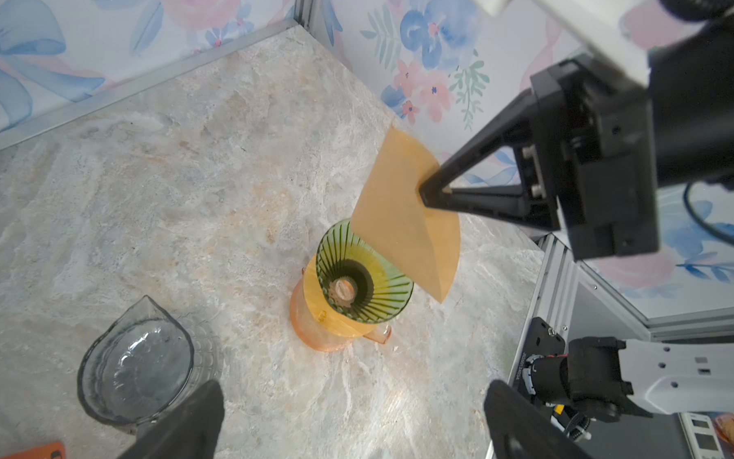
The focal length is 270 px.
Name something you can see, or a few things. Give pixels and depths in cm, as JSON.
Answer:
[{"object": "brown paper coffee filter", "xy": [399, 214], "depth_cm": 20.0}]

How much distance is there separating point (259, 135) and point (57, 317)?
1.071ft

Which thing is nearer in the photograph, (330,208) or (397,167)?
(397,167)

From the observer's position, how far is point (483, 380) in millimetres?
429

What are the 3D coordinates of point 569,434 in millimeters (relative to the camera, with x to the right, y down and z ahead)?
(323, 305, 441)

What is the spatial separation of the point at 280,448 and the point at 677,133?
0.395m

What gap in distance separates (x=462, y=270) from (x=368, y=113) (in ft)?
1.134

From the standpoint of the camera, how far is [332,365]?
13.99 inches

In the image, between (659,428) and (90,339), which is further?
(659,428)

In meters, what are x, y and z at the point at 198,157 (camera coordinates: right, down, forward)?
(-0.250, -0.099, 0.399)

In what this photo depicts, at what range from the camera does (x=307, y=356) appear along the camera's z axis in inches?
13.73

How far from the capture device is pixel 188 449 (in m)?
0.072

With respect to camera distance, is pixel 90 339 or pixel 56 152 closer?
pixel 90 339

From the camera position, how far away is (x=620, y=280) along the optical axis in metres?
0.614

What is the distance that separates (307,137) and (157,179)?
23.6 centimetres

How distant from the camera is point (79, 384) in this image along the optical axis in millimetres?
195

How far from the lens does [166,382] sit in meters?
0.284

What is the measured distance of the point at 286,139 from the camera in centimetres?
47.0
